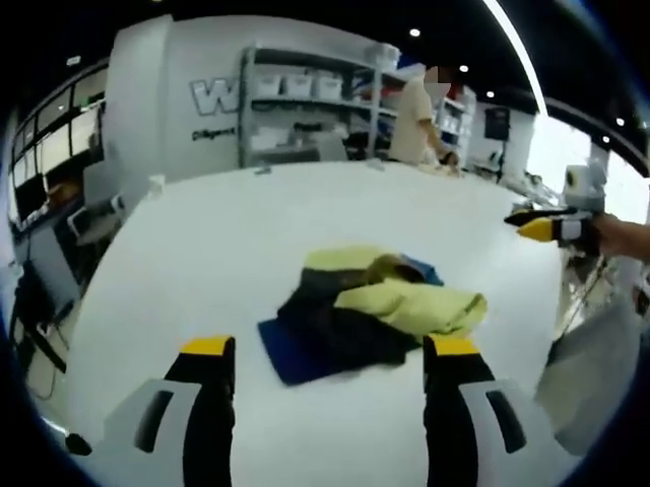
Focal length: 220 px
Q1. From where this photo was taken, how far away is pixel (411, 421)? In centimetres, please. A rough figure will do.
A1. ~14 centimeters.

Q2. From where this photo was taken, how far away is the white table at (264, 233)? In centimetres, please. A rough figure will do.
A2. ~43 centimeters.

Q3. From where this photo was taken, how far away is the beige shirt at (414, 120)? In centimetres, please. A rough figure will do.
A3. ~126 centimeters.

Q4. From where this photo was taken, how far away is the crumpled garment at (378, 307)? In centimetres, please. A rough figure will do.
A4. ~21 centimeters.

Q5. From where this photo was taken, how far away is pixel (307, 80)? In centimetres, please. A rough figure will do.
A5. ~177 centimeters.

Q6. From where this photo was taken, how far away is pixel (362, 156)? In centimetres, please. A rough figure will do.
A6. ~248 centimeters.

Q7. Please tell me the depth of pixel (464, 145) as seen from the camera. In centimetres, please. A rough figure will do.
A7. ~376 centimeters.

